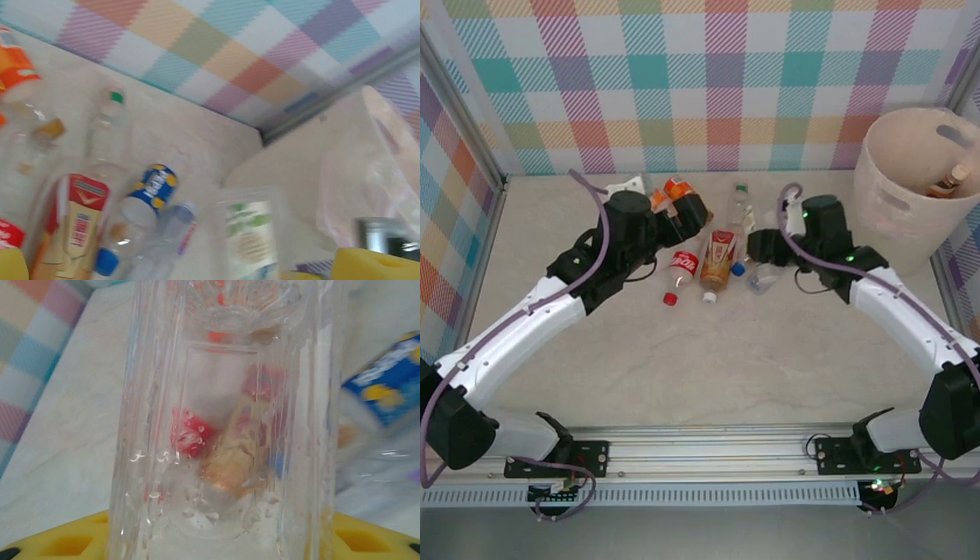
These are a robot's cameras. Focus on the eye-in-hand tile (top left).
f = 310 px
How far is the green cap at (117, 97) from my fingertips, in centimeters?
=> 41.0 cm.
